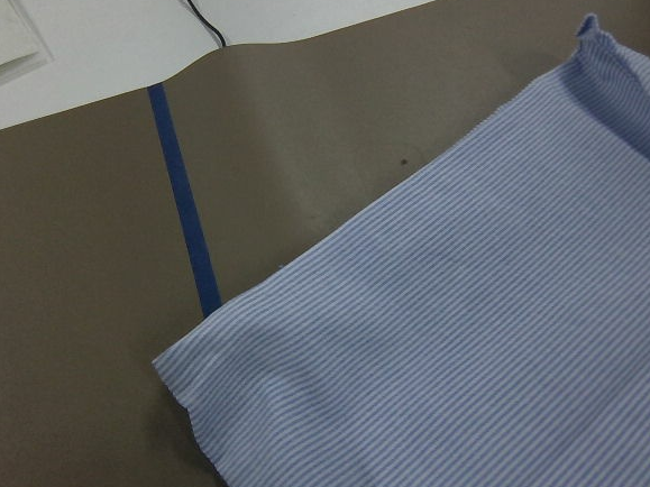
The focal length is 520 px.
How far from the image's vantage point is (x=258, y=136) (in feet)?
0.998

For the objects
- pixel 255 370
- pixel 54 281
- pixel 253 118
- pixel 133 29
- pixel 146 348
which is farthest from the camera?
pixel 133 29

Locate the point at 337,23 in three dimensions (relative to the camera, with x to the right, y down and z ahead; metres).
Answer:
(0.012, -0.214, 0.505)

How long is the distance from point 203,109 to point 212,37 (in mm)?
228

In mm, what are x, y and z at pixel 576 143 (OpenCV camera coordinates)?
(135, -54, 281)

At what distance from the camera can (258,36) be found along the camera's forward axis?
0.504 meters

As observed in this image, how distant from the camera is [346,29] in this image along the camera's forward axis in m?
0.343

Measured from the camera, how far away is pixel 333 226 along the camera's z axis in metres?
0.271

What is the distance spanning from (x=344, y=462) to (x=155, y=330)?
4.27 inches

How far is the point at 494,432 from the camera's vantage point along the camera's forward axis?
8.36 inches

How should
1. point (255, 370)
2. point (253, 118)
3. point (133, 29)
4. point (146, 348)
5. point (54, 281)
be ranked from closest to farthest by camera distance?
point (255, 370)
point (146, 348)
point (54, 281)
point (253, 118)
point (133, 29)

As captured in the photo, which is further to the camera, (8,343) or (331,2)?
(331,2)

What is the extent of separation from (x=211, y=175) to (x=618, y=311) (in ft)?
0.703

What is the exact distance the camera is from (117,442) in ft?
0.743

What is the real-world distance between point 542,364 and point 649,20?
24.6 centimetres

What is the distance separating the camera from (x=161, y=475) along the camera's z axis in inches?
8.62

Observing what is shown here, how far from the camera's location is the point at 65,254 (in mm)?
275

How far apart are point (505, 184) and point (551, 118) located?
0.056 m

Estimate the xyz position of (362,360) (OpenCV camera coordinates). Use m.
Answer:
(0.016, 0.051, 0.227)

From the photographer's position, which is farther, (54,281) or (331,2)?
(331,2)

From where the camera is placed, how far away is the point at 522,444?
8.25 inches

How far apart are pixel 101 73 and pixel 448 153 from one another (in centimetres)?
36.9

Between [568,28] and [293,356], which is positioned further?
[568,28]
